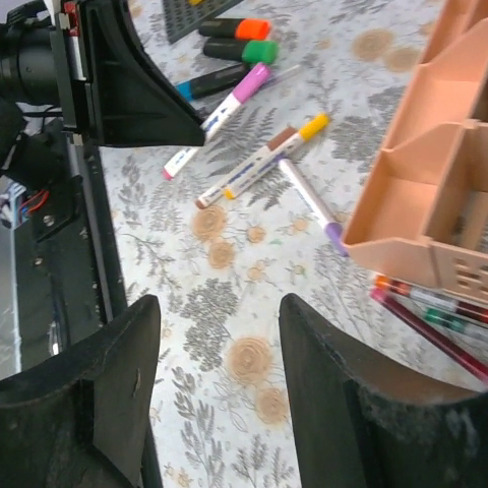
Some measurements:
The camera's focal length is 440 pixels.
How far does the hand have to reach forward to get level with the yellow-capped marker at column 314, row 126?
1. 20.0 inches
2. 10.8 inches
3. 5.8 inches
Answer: 2.
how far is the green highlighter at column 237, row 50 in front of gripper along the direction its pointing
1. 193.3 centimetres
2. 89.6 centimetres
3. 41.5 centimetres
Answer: 3.
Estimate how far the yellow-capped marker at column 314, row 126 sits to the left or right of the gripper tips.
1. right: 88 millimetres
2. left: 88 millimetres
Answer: 1.
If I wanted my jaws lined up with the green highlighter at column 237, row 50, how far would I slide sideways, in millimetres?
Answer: right: 18 millimetres
